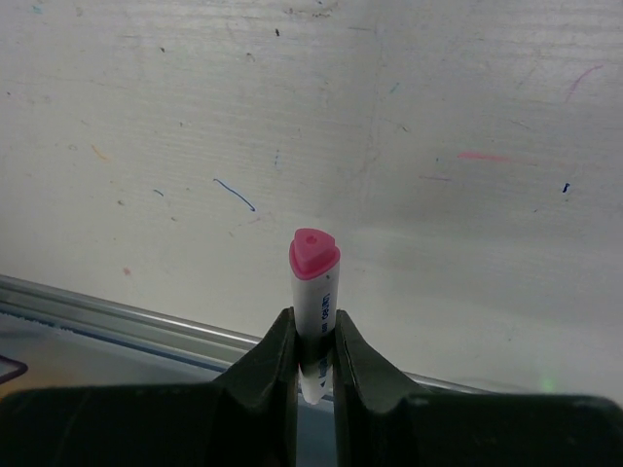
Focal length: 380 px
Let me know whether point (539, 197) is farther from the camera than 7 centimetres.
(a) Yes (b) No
a
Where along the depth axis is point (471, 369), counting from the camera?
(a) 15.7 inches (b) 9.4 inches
b
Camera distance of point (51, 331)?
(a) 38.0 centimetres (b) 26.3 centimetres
a
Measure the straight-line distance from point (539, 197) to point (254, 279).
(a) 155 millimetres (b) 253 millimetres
a
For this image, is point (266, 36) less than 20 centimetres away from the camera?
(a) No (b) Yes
b
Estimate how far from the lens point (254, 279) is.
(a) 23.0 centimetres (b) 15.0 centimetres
a
